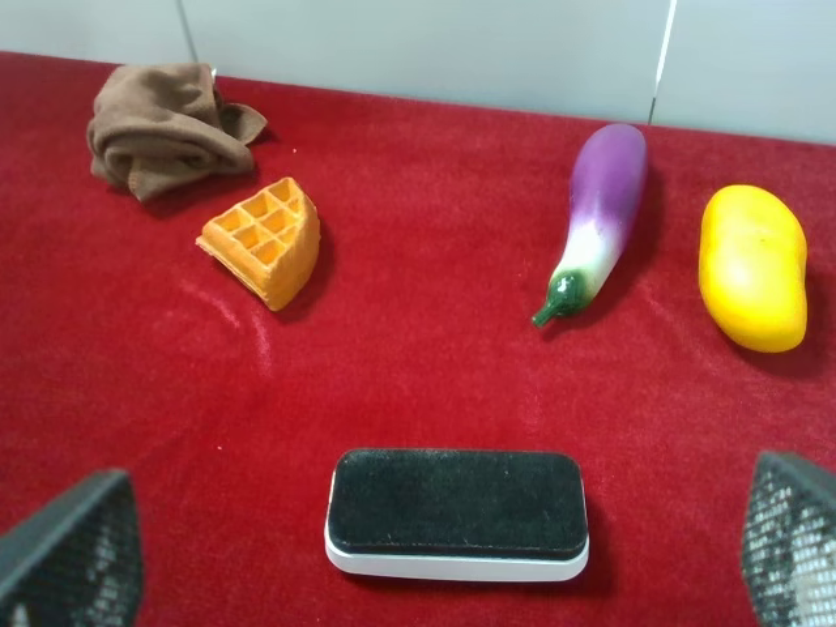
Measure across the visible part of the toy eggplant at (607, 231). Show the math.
Actual size ≈ 4.1 cm
Edge pixels: (568, 221), (629, 238)
Size in pixels = √((629 - 568)² + (238 - 221)²) = 63 px
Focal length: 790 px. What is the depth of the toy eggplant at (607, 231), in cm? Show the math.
Depth = focal length × actual size / size in pixels = 790 × 4.1 / 63 = 51.4 cm
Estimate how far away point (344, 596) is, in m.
0.39
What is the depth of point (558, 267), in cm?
51.1
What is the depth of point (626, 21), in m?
0.64
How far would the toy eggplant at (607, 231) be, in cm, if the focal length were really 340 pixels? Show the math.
Depth = focal length × actual size / size in pixels = 340 × 4.1 / 63 = 22.1 cm
